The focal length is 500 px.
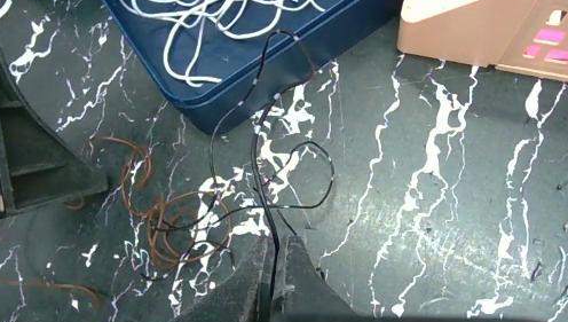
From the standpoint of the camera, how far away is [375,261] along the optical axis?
31.9 centimetres

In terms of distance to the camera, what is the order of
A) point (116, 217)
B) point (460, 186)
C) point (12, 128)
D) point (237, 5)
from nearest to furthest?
point (12, 128)
point (460, 186)
point (116, 217)
point (237, 5)

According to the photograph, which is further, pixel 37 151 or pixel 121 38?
pixel 121 38

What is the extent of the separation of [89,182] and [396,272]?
211 millimetres

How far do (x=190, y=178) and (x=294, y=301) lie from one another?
27.2cm

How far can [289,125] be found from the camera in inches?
13.82

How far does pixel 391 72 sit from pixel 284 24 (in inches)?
3.34

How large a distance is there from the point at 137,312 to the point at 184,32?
0.204 meters

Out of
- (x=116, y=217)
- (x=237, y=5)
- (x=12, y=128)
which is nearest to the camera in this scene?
(x=12, y=128)

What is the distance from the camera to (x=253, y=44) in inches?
14.44

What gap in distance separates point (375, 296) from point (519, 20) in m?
0.186

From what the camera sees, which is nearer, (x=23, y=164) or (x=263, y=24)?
(x=23, y=164)

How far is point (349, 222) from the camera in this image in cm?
32.8

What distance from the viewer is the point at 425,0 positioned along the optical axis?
1.154ft

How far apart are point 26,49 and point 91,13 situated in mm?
58

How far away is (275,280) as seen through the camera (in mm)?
104

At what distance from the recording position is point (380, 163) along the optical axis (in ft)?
1.097

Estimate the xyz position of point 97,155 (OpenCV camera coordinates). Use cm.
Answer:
(-13.5, -0.4, 36.8)

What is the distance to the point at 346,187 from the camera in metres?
0.334

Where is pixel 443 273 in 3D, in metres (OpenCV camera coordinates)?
(0.103, 0.072, 0.311)

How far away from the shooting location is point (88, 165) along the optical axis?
33.7 centimetres

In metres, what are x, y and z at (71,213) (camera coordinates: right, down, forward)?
(-0.152, 0.038, 0.359)

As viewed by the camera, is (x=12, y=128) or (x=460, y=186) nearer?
(x=12, y=128)
